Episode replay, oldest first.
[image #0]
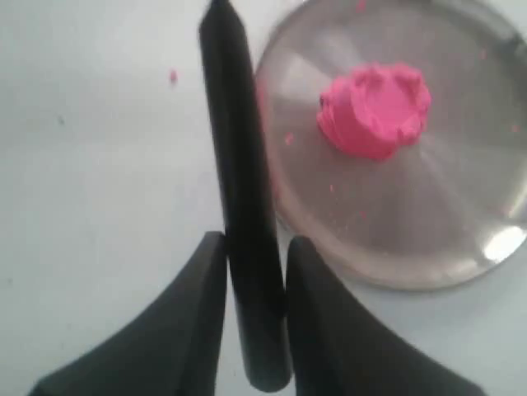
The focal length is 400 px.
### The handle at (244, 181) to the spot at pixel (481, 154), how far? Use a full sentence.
The actual distance between the handle at (244, 181) and the spot at pixel (481, 154) is close to 29.2 cm.

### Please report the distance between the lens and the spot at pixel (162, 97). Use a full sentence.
Looking through the camera, the spot at pixel (162, 97) is about 31.2 cm away.

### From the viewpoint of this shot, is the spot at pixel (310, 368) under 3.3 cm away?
no

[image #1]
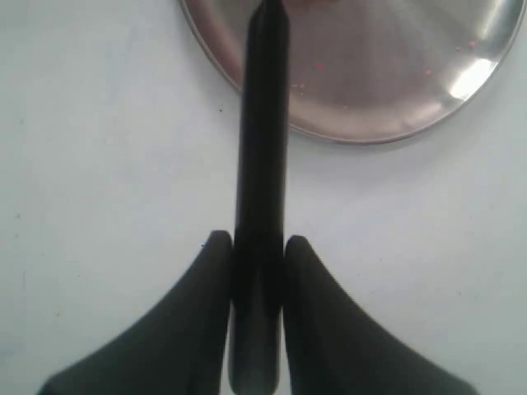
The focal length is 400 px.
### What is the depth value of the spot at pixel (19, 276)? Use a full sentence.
The spot at pixel (19, 276) is at a depth of 25.8 cm.

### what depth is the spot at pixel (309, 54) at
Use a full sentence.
The z-distance from the camera to the spot at pixel (309, 54) is 28.7 cm.

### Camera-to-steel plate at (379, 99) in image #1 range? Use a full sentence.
Measured from the camera, the steel plate at (379, 99) in image #1 is 29.8 cm away.

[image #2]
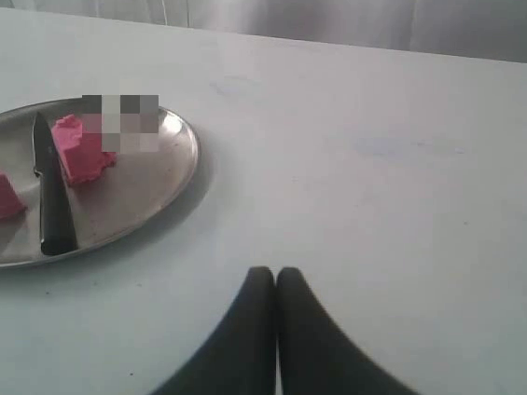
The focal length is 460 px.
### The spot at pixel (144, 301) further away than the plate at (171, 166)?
no

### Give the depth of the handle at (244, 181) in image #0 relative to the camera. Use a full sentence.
The photo places the handle at (244, 181) in image #0 at a depth of 11.6 cm.

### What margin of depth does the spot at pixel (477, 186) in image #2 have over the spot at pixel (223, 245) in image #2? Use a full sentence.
Relative to the spot at pixel (223, 245) in image #2, the spot at pixel (477, 186) in image #2 is further back by 5.8 cm.

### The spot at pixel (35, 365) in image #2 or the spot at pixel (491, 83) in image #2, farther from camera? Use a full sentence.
Comparing the spot at pixel (491, 83) in image #2 and the spot at pixel (35, 365) in image #2, the more distant object is the spot at pixel (491, 83) in image #2.

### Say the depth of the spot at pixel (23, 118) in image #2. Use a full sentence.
The spot at pixel (23, 118) in image #2 appears at a camera distance of 49.6 cm.

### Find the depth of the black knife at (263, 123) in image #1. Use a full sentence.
Looking through the camera, the black knife at (263, 123) in image #1 is about 11.9 cm away.

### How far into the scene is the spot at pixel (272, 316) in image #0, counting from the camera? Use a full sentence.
The depth of the spot at pixel (272, 316) in image #0 is 8.0 cm.

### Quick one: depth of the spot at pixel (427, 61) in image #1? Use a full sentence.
The depth of the spot at pixel (427, 61) in image #1 is 30.6 cm.

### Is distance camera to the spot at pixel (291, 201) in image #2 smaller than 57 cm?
yes

